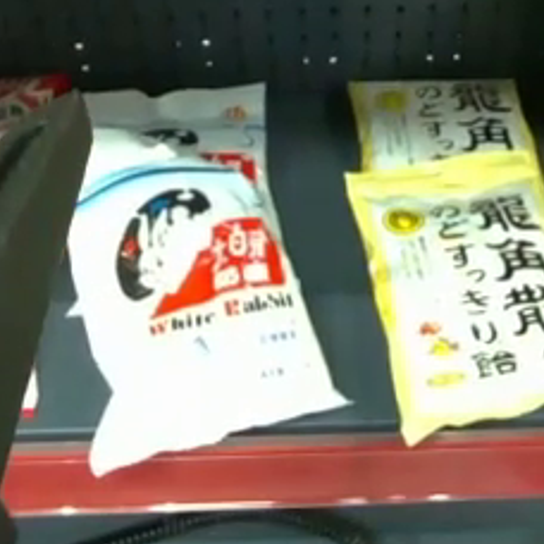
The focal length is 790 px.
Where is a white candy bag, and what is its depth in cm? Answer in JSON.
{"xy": [199, 325], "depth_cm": 42.3}
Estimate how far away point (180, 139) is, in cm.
54.2
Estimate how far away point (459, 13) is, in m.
0.57
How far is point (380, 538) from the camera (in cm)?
76.0
